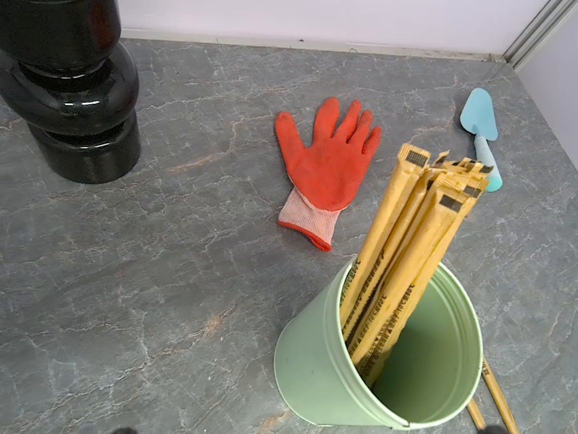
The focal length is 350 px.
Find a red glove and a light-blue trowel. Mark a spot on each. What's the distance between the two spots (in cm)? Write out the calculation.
Red glove: at (325, 169), depth ≈ 43.6 cm
Light-blue trowel: at (479, 113), depth ≈ 58.4 cm
Offset in the image plane ≈ 29.6 cm
Depth offset = 58.4 - 43.6 = 14.8 cm
Straight-line distance = √(offset in the image plane² + depth offset²) = √(29.6² + 14.8²) = 33.1 cm
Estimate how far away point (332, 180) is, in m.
0.430
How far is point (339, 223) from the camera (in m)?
0.422
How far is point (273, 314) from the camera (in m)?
0.352
